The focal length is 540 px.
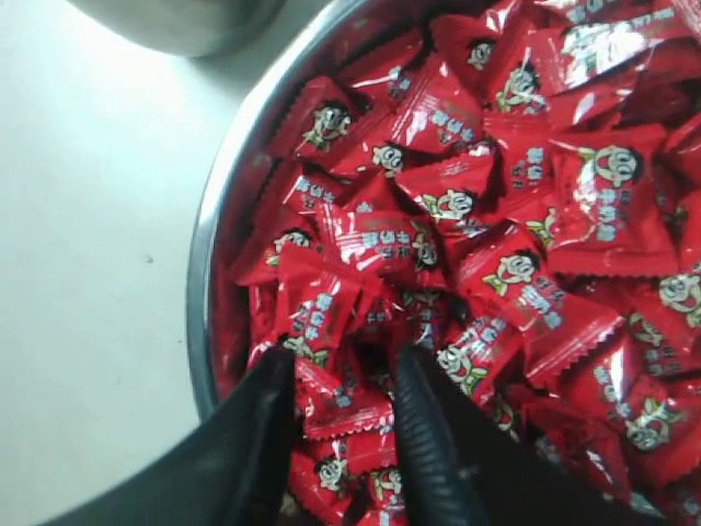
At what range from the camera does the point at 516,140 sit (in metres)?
0.162

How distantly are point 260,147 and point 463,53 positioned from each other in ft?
0.235

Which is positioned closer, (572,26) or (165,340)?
(572,26)

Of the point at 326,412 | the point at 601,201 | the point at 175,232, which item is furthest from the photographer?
the point at 175,232

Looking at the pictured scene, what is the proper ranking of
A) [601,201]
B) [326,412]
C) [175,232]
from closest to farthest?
1. [601,201]
2. [326,412]
3. [175,232]

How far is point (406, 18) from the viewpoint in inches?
6.63

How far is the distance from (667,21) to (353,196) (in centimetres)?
9.6

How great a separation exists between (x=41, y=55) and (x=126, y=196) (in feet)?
0.244

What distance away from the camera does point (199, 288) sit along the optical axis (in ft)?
0.560

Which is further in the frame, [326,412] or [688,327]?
[326,412]

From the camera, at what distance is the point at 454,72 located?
17.1 centimetres

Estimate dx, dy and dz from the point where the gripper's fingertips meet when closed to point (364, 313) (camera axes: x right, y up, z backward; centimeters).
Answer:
(0.5, 1.1, -3.3)

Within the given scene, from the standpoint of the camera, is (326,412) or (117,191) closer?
(326,412)

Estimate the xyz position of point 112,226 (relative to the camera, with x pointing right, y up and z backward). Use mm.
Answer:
(-97, 5, -223)

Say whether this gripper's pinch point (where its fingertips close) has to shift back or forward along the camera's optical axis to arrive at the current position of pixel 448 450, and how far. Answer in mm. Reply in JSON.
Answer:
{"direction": "back", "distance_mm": 44}

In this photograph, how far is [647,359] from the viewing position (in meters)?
0.156

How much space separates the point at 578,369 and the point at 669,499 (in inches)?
1.81

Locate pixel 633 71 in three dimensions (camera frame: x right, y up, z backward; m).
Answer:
(0.075, 0.044, -0.143)

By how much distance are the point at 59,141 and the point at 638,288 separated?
22.3 centimetres

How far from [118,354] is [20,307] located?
2.07 inches

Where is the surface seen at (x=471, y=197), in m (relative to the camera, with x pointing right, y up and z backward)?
(0.037, 0.013, -0.164)

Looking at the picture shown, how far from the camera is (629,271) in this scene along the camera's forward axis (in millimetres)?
144

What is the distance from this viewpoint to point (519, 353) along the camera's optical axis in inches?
6.13

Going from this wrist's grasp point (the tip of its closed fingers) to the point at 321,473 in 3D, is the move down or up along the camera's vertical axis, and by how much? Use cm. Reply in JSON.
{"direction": "down", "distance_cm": 4.4}

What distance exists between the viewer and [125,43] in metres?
0.221

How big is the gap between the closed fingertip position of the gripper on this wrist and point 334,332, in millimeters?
33

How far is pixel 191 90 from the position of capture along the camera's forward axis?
0.701ft
